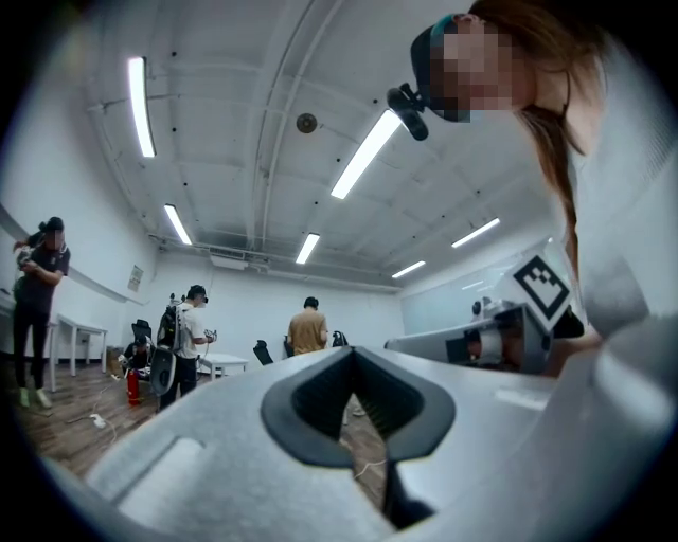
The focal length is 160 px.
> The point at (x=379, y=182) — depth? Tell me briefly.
About 2.51 meters from the camera.
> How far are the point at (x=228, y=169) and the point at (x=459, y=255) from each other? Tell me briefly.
Estimated: 5.48 meters.
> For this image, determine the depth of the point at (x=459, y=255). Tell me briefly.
Somewhere near 3.90 meters.
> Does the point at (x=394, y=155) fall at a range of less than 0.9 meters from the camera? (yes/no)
no
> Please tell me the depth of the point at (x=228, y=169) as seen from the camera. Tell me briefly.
1.82 meters.
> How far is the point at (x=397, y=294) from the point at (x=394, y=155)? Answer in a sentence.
I get 4.69 meters.
